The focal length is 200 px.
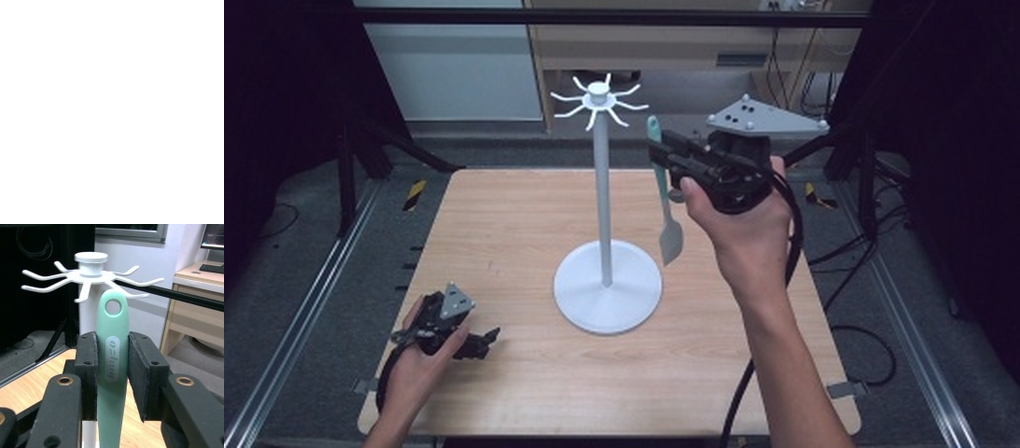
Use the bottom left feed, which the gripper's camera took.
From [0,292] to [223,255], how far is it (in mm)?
1783

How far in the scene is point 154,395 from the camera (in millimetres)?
79

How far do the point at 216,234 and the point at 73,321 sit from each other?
119.2cm

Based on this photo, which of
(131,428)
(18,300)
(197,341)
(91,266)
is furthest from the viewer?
(197,341)

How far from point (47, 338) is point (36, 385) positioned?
1.364 m

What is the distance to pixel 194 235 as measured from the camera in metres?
1.368

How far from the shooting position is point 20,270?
1.402m

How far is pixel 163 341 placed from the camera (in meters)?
1.602

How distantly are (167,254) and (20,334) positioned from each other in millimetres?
1251

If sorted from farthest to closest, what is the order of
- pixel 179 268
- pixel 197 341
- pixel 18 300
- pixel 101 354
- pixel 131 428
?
1. pixel 197 341
2. pixel 18 300
3. pixel 179 268
4. pixel 131 428
5. pixel 101 354

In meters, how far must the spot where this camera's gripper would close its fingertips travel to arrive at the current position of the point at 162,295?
1.053

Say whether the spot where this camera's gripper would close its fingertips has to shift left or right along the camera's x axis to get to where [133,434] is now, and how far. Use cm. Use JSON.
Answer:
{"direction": "right", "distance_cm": 5.1}

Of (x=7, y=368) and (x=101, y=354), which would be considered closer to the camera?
(x=101, y=354)

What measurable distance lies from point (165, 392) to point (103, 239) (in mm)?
1642

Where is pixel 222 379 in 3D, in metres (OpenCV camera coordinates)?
(0.825, 0.326, 1.592)

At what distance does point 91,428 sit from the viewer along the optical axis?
0.828 feet

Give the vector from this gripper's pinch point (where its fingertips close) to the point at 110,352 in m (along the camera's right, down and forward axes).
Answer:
(0.000, 0.002, -0.011)

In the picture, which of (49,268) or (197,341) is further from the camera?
(197,341)

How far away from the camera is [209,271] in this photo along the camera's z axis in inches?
54.35

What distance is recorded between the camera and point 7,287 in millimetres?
1361

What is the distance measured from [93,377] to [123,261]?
1533mm

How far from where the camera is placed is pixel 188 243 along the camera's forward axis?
132.7 centimetres

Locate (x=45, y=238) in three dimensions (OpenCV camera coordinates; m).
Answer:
(-0.484, -0.706, 1.425)

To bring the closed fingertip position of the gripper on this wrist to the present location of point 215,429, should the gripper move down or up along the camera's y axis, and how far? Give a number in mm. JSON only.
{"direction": "down", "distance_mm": 16}

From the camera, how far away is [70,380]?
69 millimetres

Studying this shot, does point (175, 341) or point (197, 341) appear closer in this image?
point (175, 341)

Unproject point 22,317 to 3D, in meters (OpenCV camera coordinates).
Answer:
(-0.719, -0.147, 1.577)
